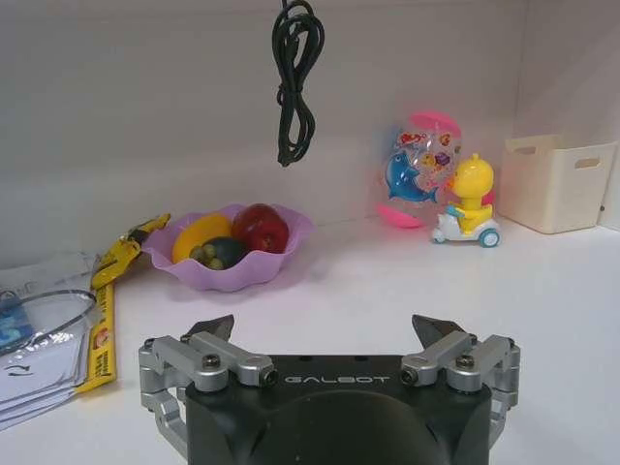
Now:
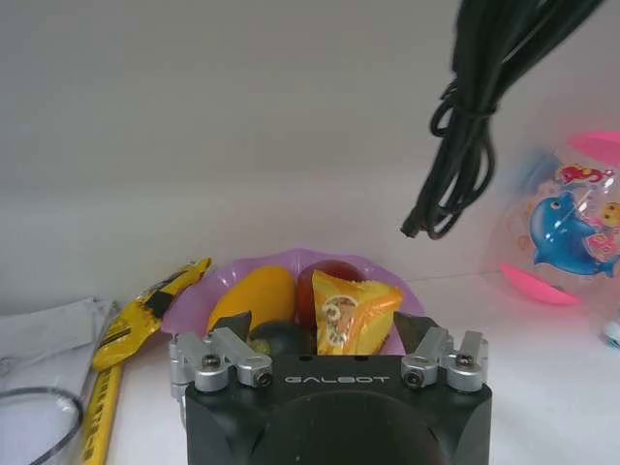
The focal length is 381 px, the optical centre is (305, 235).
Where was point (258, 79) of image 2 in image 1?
[195, 85]
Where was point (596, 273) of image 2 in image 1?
[424, 200]
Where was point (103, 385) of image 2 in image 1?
[101, 298]
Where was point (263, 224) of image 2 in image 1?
[207, 188]
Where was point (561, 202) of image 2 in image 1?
[400, 157]
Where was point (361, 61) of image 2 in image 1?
[265, 71]
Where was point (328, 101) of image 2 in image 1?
[245, 98]
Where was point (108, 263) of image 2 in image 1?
[91, 224]
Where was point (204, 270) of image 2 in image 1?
[166, 221]
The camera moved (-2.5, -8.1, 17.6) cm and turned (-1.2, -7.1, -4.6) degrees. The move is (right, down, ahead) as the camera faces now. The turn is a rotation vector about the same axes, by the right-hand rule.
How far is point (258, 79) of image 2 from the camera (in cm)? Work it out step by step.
In image 1: (195, 85)
Lens distortion: small
Corrected for the turn = (195, 85) rotated by (1.2, 7.1, 4.6) degrees = (256, 73)
Parallax in y = 73 - 79 = -6 px, too small to triangulate
Estimated depth ≈ 35.9 cm
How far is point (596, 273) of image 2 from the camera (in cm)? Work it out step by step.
In image 1: (424, 200)
Lens distortion: small
Corrected for the turn = (424, 200) rotated by (1.2, 7.1, 4.6) degrees = (481, 202)
Parallax in x = 481 - 596 = -115 px
Pixels from centre = 481 - 305 = 176 px
Depth = (focal length * move right - pixels from centre * move ahead) / parallax = (381 * (-2.5) - 176 * 17.6) / (-115) = (-952.5 - 3097.6) / (-115) = -4050.1 / (-115) = 35.2 cm
